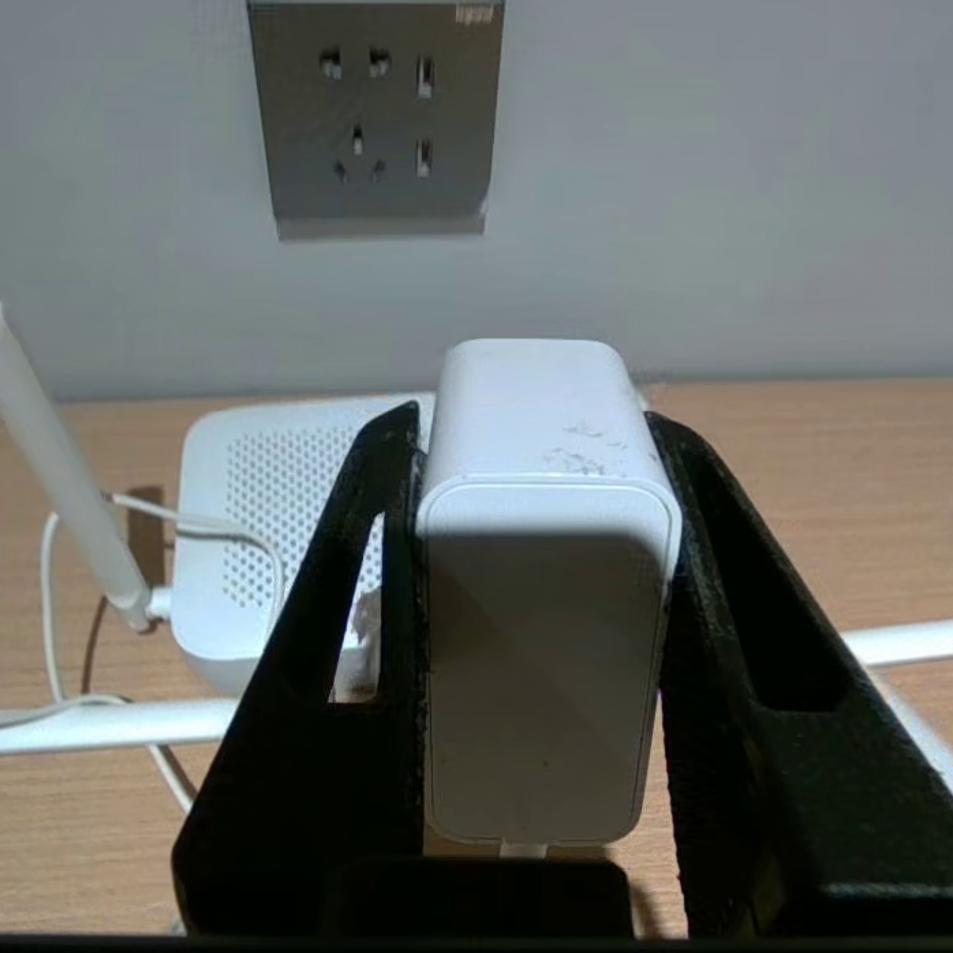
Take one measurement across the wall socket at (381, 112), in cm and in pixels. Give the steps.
True span ≈ 8.2 cm
Endpoints: (259, 114), (496, 112)
Apparent span = √((496 - 259)² + (114 - 112)²) = 237 px
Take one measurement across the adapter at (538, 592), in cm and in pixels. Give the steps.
True span ≈ 2.5 cm
Endpoints: (430, 589), (670, 596)
Apparent span = √((670 - 430)² + (596 - 589)²) = 240 px
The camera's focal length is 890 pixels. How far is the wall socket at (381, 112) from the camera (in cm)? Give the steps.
Depth = focal length · true span / apparent span = 890 · 8.2 / 237 = 30.8 cm
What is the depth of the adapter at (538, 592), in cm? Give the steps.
Depth = focal length · true span / apparent span = 890 · 2.5 / 240 = 9.3 cm
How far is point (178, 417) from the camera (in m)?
0.398
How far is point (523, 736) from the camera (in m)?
0.103
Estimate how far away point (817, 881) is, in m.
0.061
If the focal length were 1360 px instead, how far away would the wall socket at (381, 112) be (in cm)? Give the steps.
Depth = focal length · true span / apparent span = 1360 · 8.2 / 237 = 47.1 cm
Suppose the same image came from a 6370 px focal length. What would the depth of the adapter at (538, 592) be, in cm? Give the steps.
Depth = focal length · true span / apparent span = 6370 · 2.5 / 240 = 66.4 cm
